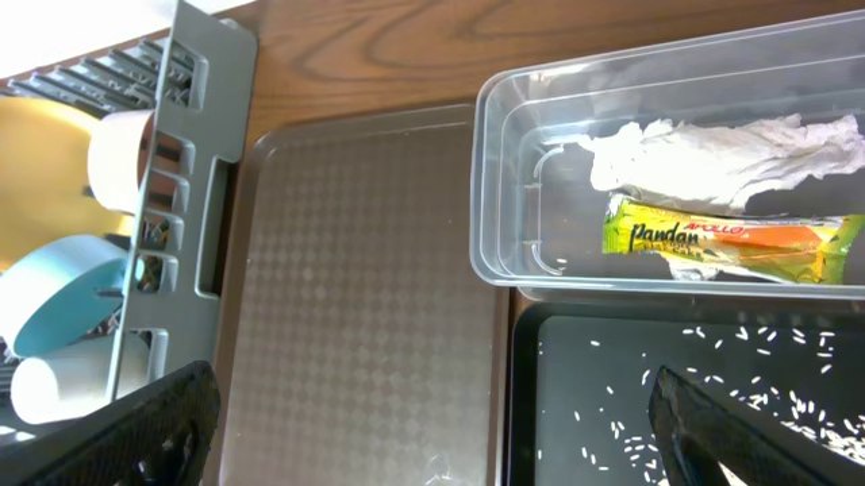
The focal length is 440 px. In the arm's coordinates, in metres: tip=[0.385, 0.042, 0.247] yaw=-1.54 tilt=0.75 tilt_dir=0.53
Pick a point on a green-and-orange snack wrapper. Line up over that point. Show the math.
Green-and-orange snack wrapper: pixel (730, 240)
Where the gripper would land: (571, 354)
Gap right in the image ≈ 0.104 m
Gap up in the image ≈ 0.072 m
Image right, in the arm's axes = (cos(yaw), sin(yaw)) = (cos(-1.54), sin(-1.54)) = (0.031, -1.000)
Image up, in the arm's axes = (-sin(yaw), cos(yaw)) = (1.000, 0.031)
Move = gap right * image right + gap up * image up = 0.104 * (0.031, -1.000) + 0.072 * (1.000, 0.031) = (0.075, -0.102) m
Goal = tip + move = (0.385, 0.042) + (0.075, -0.102) = (0.460, -0.060) m
Length of the move = sqrt(0.075^2 + (-0.102)^2) = 0.127 m
Lined up before moving (within 0.02 m)? 0.127 >= 0.02, so no
